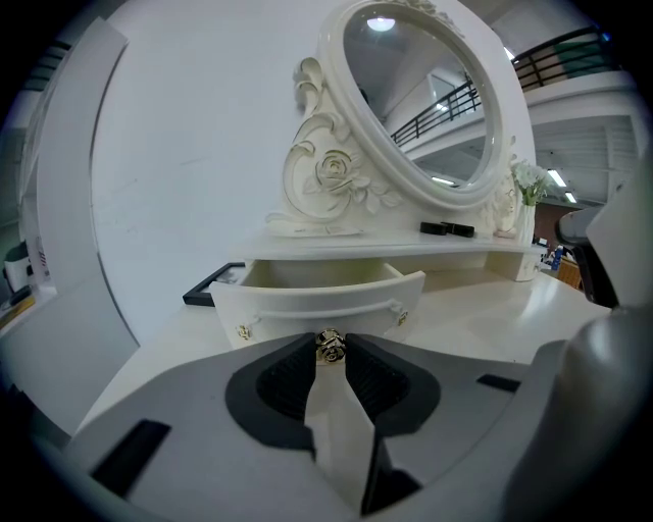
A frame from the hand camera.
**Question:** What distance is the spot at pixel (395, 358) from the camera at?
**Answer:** about 2.7 in

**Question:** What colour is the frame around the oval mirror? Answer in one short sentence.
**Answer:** The mirror's frame is white.

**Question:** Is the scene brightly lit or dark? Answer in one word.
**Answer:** Bright

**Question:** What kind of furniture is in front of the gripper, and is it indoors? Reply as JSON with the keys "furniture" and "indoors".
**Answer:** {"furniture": "dressing table", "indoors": true}

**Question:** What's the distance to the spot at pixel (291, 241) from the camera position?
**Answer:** about 6.3 in

